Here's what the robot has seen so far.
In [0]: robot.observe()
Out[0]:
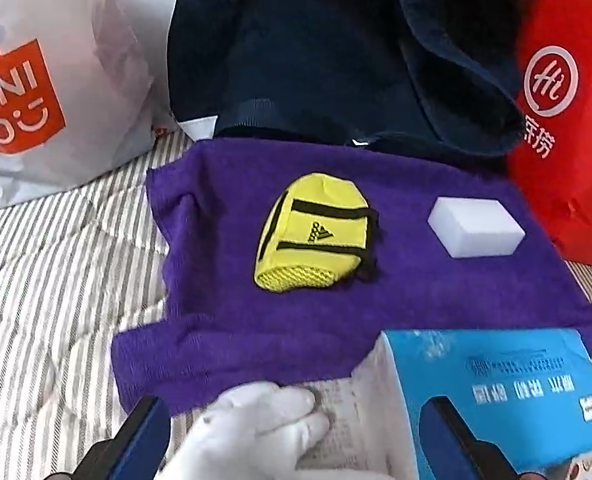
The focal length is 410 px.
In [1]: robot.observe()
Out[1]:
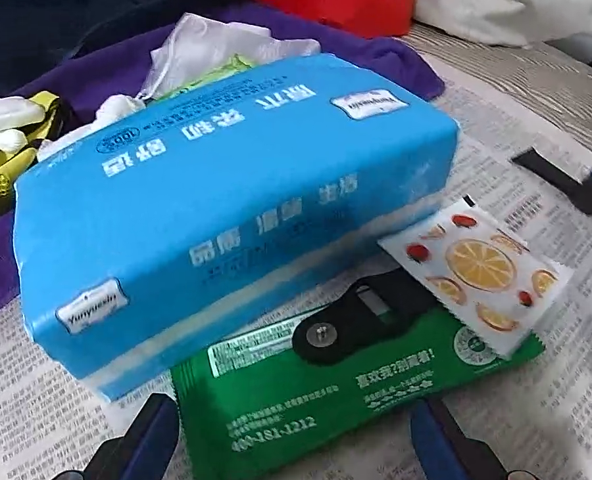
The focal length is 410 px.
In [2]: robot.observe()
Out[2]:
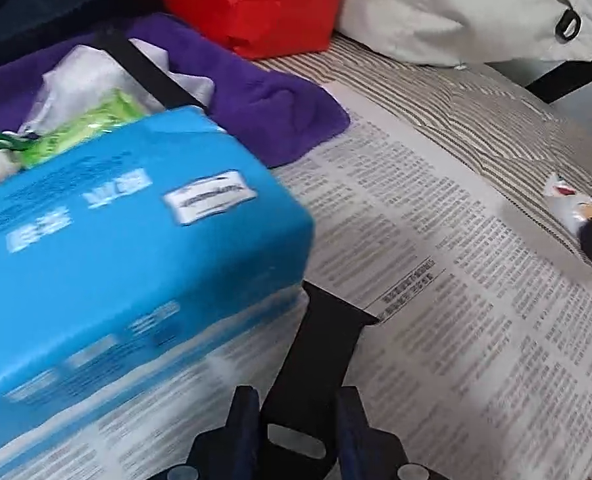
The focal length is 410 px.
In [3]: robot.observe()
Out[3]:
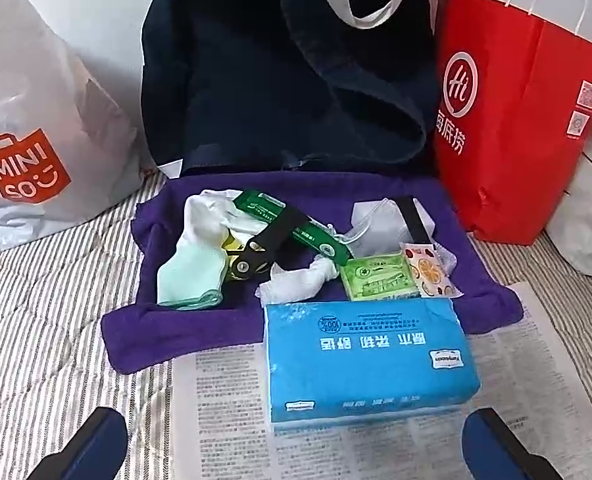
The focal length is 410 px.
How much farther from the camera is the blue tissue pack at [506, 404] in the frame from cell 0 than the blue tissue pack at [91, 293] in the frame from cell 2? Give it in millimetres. 76mm
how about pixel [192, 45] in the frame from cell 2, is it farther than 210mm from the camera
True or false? True
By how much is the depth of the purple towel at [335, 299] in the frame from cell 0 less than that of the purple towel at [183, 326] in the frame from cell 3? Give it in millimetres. 43mm
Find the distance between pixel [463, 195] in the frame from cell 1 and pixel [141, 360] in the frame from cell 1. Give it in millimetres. 163mm
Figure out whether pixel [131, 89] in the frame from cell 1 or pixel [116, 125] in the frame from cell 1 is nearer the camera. Pixel [116, 125] in the frame from cell 1
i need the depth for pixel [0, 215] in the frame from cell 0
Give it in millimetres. 296mm
